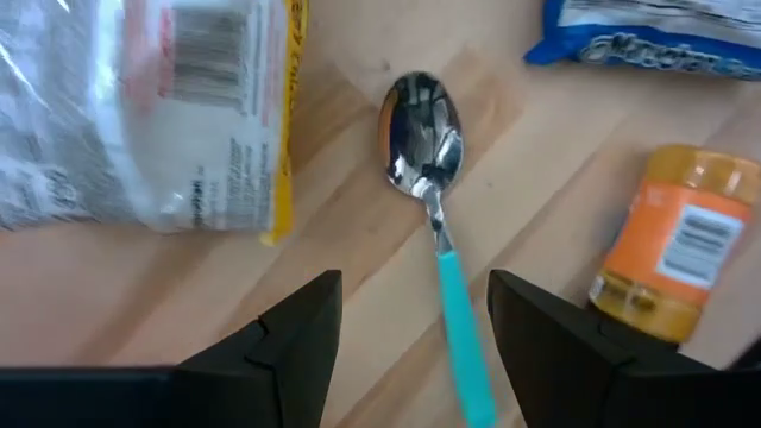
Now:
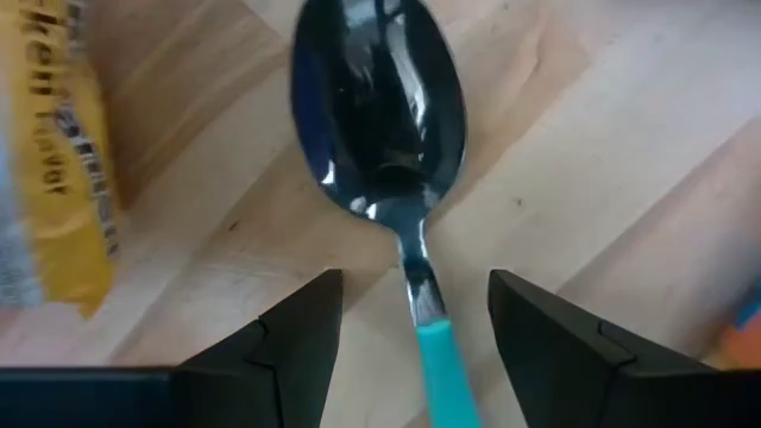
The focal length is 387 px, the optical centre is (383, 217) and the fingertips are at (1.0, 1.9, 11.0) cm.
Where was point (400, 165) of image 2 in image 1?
[429, 163]
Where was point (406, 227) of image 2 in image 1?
[431, 198]
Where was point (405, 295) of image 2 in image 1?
[431, 237]
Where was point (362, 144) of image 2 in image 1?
[414, 152]
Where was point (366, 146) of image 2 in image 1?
[416, 153]
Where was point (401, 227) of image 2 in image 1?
[429, 198]
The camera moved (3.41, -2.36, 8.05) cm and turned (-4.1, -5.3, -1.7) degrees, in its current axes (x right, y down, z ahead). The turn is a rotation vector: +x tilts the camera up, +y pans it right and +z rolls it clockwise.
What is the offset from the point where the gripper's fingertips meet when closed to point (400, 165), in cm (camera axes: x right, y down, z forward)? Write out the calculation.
In image 1: (429, 163)
Lens distortion: small
With the camera's turn undone = (429, 163) rotated by (4.1, 5.3, 1.7) degrees = (469, 135)
Disparity in x = 469 - 400 = 69 px
Pixels from centre = 469 - 383 = 86 px
Depth = (focal length × move right - pixels from centre × move ahead) / disparity = (387 × 3.41 - 86 × 8.05) / 69 = (1319.67 - 692.3) / 69 = 627.37 / 69 = 9.1 cm
Right of the camera = (x - centre x) × depth / focal length = (400 - 383) × 9.1 / 387 = 0.4 cm
Down from the camera = (y - centre y) × depth / focal length = (165 - 217) × 9.1 / 387 = -1.2 cm
From the fingertips = (right, down, depth) - fingertips = (0.4, -1.2, 9.1) - (1.0, 1.9, 11.0) = (-0.6, -3.1, -1.9) cm
Is that point where the fingertips would close? no
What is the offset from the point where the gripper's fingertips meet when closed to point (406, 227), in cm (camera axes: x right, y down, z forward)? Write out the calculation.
In image 1: (431, 198)
Lens distortion: small
With the camera's turn undone = (431, 198) rotated by (4.1, 5.3, 1.7) degrees = (469, 172)
Disparity in x = 469 - 406 = 63 px
Pixels from centre = 469 - 383 = 86 px
Depth = (focal length × move right - pixels from centre × move ahead) / disparity = (387 × 3.41 - 86 × 8.05) / 63 = (1319.67 - 692.3) / 63 = 627.37 / 63 = 10.0 cm
Right of the camera = (x - centre x) × depth / focal length = (406 - 383) × 10.0 / 387 = 0.6 cm
Down from the camera = (y - centre y) × depth / focal length = (227 - 217) × 10.0 / 387 = 0.3 cm
From the fingertips = (right, down, depth) - fingertips = (0.6, 0.3, 10.0) - (1.0, 1.9, 11.0) = (-0.4, -1.6, -1.0) cm
Is that point where the fingertips would close? no
